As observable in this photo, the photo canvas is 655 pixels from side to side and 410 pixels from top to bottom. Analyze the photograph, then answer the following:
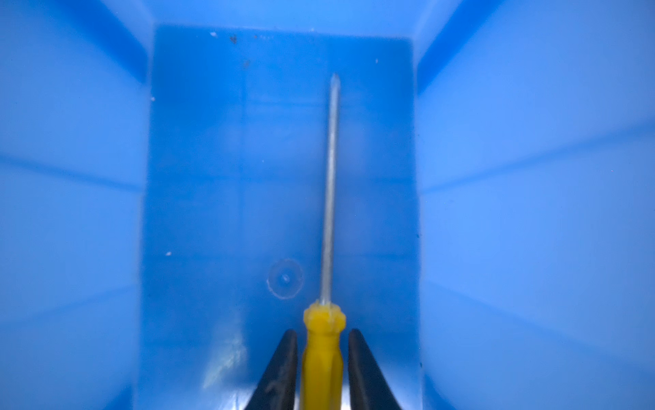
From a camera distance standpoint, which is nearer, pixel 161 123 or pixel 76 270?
pixel 76 270

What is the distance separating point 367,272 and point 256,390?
0.07 metres

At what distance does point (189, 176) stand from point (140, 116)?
3.1cm

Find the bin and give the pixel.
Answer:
(531, 213)

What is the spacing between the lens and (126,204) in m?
0.09

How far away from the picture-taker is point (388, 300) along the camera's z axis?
4.39 inches

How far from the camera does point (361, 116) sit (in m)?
0.11

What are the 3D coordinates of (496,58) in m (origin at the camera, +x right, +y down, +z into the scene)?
(0.054, -0.044, 0.072)

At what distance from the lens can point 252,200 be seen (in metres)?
0.11

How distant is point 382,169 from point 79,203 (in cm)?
11.8

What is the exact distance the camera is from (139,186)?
100 mm

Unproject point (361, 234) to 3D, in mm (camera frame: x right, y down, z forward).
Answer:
(18, 12, 111)

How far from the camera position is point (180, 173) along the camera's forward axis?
105 mm

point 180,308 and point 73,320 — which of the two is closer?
point 73,320

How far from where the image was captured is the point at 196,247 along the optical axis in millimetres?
105

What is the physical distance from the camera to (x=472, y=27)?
0.08 meters

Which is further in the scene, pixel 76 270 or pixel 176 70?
pixel 176 70

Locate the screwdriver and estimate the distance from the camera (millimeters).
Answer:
[323,341], 89 millimeters

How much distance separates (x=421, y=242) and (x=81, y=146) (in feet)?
0.46
